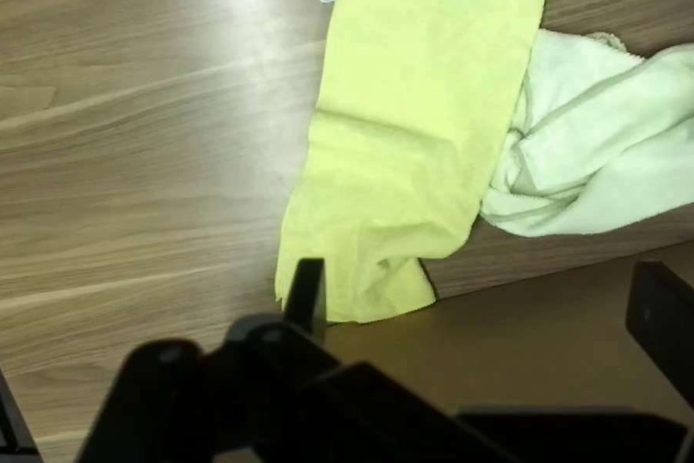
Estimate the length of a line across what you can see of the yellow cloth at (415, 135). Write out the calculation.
Physical span ≈ 15.4 cm
Edge pixels: (315, 110), (497, 156)
Span in the image = sqrt((497 - 315)^2 + (156 - 110)^2) = 188 px
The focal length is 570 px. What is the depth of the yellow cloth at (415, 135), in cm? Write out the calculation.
Depth = focal length * physical span / span in the image = 570 * 15.4 / 188 = 46.7 cm
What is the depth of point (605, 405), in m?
0.335
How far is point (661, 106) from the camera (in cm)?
44.0
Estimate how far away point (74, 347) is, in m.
0.593
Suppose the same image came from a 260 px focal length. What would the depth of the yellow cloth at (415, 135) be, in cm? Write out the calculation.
Depth = focal length * physical span / span in the image = 260 * 15.4 / 188 = 21.3 cm
